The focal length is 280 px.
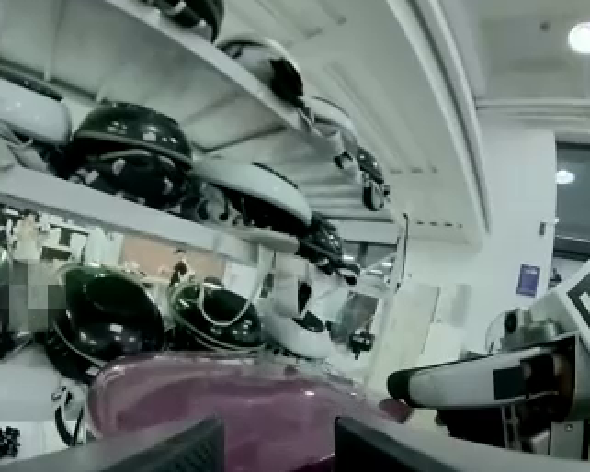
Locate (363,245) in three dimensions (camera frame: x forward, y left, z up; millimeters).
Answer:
(5562, -1367, -168)

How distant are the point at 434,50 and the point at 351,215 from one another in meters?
1.153

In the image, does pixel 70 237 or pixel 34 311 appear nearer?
pixel 34 311

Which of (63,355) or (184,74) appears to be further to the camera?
(184,74)

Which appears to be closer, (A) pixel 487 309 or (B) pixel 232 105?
(B) pixel 232 105

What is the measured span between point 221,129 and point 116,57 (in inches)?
17.27

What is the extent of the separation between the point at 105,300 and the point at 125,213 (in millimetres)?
253

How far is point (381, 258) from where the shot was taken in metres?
5.243

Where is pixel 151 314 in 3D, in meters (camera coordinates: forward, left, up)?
(0.674, 0.389, -0.207)

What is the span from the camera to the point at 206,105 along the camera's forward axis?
32.96 inches

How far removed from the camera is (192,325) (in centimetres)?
78.2

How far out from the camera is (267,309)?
1.104m

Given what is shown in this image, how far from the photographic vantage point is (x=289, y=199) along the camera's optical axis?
74.6 centimetres

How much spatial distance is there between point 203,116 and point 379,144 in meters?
2.189

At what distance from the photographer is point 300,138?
867 mm

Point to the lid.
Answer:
(236, 414)

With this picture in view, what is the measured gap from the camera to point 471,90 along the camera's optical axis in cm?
410.0

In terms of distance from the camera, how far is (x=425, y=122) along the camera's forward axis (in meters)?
1.811
